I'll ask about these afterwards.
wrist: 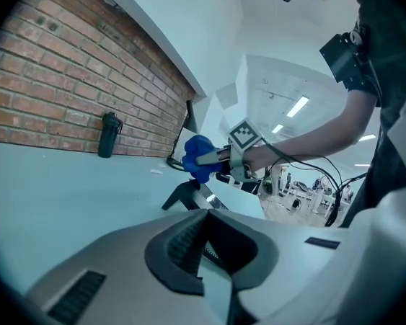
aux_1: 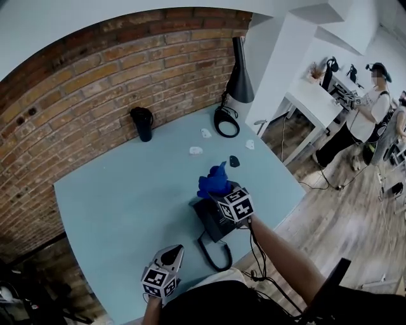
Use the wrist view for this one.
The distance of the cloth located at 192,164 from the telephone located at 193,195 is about 0.090m.
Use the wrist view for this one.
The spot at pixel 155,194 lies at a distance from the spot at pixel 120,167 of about 0.229m.
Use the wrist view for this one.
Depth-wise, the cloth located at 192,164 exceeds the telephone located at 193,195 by 0.049m.
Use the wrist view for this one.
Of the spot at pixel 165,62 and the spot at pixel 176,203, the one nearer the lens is the spot at pixel 176,203.
